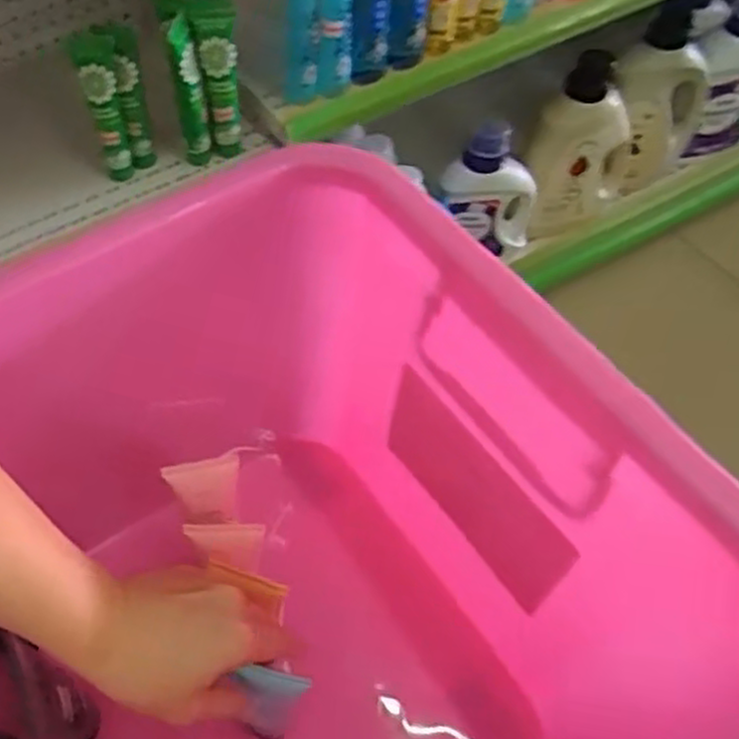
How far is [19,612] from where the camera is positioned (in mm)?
331

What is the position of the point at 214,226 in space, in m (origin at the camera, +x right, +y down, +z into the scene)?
(-0.111, -0.100, 0.531)

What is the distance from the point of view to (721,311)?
1492mm

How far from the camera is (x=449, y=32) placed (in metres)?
0.895

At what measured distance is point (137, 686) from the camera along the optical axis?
1.209 feet

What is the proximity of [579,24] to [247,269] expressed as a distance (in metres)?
0.625

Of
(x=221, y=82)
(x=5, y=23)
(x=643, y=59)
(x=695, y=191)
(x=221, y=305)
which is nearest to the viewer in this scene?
(x=221, y=305)

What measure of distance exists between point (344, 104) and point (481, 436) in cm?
50.9

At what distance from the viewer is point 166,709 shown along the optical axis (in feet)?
1.232

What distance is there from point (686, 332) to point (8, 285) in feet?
4.381

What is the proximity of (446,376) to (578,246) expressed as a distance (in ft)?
3.006

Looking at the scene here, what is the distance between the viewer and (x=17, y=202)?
39.68 inches

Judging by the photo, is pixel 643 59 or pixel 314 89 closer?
pixel 314 89

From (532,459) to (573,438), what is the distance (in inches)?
1.61

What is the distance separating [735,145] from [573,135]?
395 mm

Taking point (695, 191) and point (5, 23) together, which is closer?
point (5, 23)

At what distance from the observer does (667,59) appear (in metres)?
1.172

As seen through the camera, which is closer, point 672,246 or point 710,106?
point 710,106

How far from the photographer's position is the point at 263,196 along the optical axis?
1.644 feet

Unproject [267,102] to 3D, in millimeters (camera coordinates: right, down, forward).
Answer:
(-118, -298, 861)

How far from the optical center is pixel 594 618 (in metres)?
0.473

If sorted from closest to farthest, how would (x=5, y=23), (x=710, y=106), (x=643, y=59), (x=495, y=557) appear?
1. (x=495, y=557)
2. (x=5, y=23)
3. (x=643, y=59)
4. (x=710, y=106)

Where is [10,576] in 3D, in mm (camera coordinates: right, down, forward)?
(-165, 96, 326)
